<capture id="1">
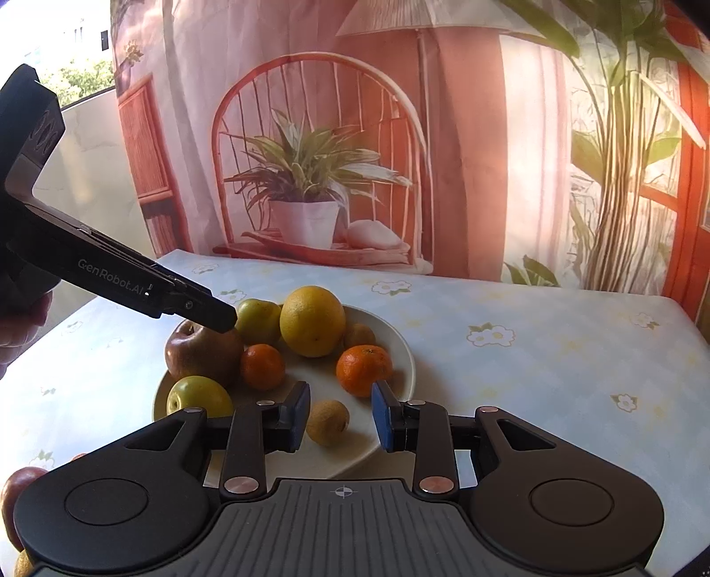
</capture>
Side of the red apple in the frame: left.
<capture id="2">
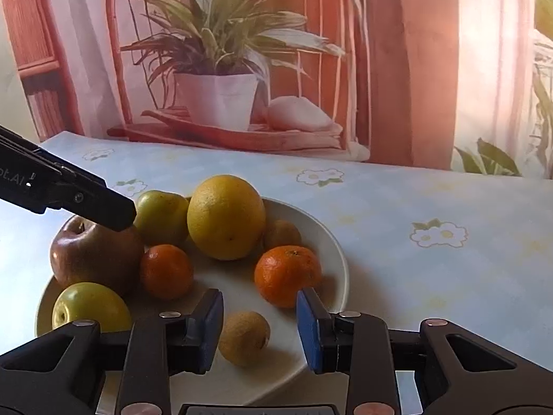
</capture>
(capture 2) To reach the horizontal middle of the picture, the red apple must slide right.
